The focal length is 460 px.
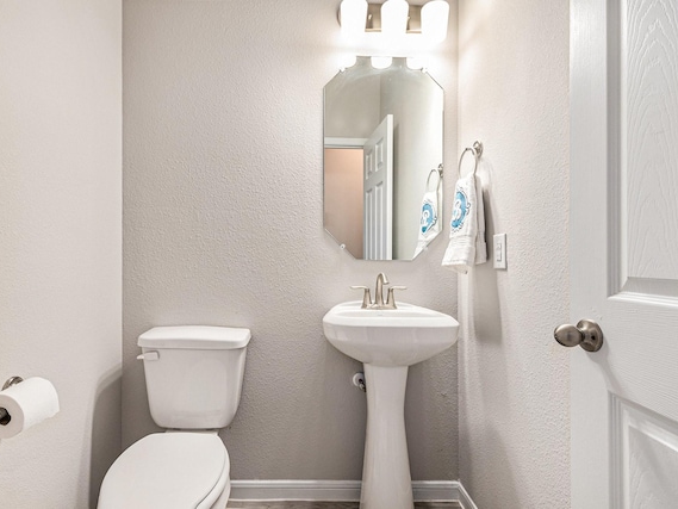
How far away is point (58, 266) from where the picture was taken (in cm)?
139

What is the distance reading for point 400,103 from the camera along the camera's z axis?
6.48 ft

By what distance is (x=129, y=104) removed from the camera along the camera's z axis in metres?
1.89

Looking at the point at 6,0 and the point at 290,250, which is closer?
the point at 6,0

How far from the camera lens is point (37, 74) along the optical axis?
127cm

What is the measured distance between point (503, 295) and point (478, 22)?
1042 millimetres

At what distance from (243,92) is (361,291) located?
0.98 m

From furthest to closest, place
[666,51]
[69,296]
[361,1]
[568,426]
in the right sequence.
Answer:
1. [361,1]
2. [69,296]
3. [568,426]
4. [666,51]

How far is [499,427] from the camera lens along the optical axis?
1.52 meters

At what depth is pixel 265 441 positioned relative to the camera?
75.3 inches

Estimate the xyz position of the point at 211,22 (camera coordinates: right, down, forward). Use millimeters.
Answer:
(-541, -985, 1913)

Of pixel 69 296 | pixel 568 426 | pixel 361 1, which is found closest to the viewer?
pixel 568 426

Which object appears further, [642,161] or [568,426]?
[568,426]

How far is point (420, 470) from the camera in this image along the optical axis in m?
1.95

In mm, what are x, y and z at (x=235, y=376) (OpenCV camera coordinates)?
(-394, 460, 1712)

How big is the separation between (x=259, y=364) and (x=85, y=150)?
1.05 metres

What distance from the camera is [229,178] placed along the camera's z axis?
191 cm

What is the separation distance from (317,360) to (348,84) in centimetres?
119

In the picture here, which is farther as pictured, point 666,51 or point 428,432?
point 428,432

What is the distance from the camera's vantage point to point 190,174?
1903mm

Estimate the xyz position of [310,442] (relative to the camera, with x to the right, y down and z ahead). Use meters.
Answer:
(-0.12, 0.80, 1.93)

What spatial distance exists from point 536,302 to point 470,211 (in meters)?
0.43

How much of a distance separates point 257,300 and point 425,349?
2.48 feet
